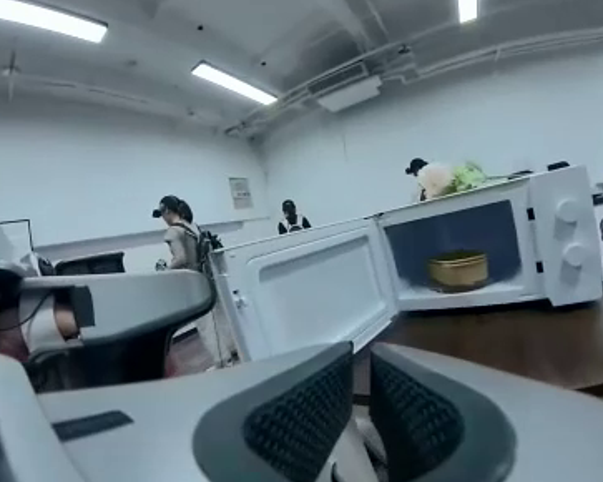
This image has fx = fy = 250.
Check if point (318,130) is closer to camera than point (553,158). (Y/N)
N
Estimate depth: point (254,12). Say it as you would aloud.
Seven feet
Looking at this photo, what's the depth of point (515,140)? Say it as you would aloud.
Eight feet
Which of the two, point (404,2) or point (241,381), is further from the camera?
Point (404,2)
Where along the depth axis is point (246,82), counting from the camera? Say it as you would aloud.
Nine feet
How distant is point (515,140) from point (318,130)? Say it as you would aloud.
Ten feet
